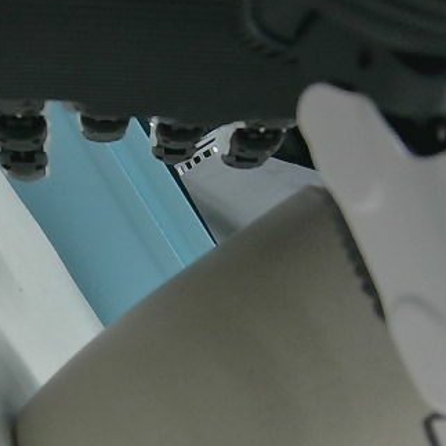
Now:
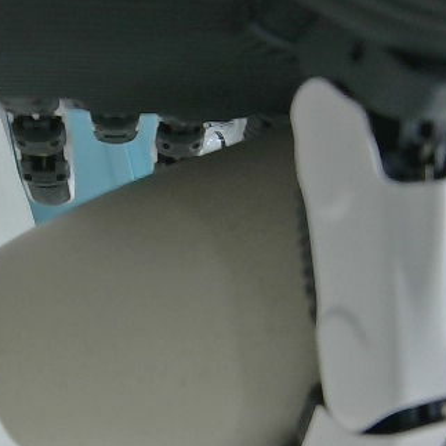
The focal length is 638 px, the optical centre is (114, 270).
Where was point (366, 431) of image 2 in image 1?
on the gripper
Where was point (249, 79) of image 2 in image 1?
on the gripper
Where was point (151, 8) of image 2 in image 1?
on the gripper
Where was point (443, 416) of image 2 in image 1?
on the gripper
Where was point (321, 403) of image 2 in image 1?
on the gripper
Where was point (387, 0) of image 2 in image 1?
on the gripper
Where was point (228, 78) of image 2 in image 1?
on the gripper
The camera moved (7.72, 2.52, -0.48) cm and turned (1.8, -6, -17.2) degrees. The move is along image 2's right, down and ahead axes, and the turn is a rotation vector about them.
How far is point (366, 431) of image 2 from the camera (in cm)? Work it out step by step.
In image 1: it moves with the camera, so can't triangulate
Depth ≈ 8.7 cm
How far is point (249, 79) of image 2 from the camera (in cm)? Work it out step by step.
In image 1: it moves with the camera, so can't triangulate
Depth ≈ 8.8 cm
